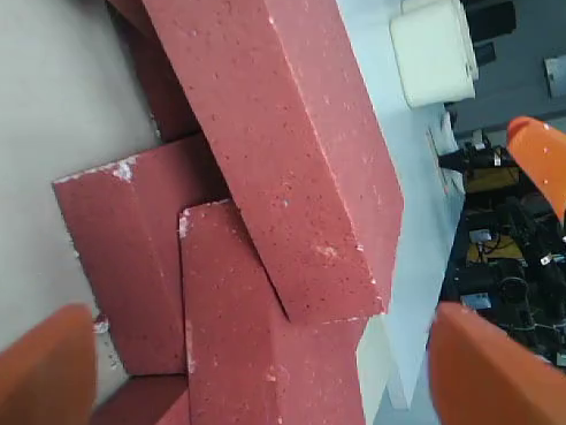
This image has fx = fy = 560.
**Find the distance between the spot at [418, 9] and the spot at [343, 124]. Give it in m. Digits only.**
1.198

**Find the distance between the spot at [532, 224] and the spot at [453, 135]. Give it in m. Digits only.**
0.894

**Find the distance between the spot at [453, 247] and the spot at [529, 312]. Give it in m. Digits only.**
0.289

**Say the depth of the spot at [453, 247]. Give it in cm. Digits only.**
160.9

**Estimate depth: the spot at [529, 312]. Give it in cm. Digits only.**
137.7

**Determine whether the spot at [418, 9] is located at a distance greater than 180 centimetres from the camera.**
no

